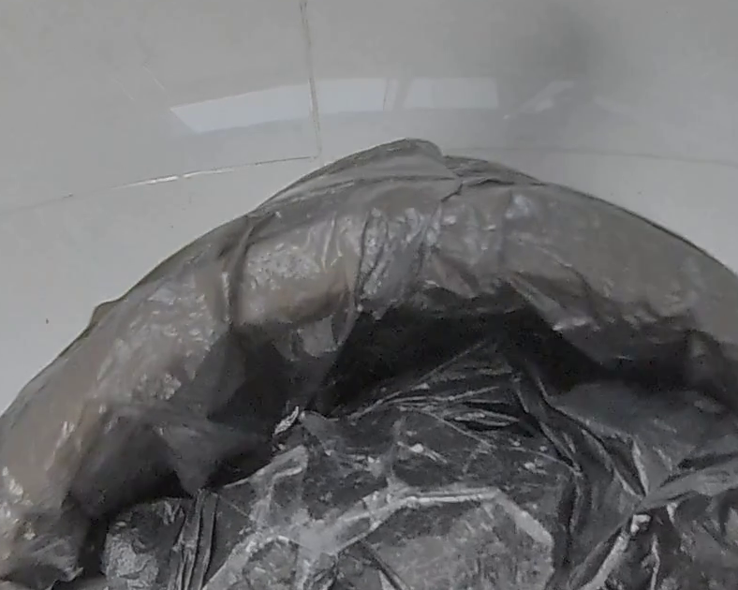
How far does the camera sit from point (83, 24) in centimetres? Maybe 30.3 cm.
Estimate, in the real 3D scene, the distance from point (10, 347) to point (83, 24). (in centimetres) The distance is about 25.2 cm.
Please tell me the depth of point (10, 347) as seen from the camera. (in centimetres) 30.1 cm, roughly.
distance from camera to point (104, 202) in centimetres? Roughly 30.7 cm.
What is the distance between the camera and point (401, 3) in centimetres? I'd estimate 31.9 cm.
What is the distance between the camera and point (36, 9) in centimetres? Somewhere near 29.9 cm.
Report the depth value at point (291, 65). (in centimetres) Depth: 31.5 cm.
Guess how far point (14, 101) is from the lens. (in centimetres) Maybe 29.9 cm.
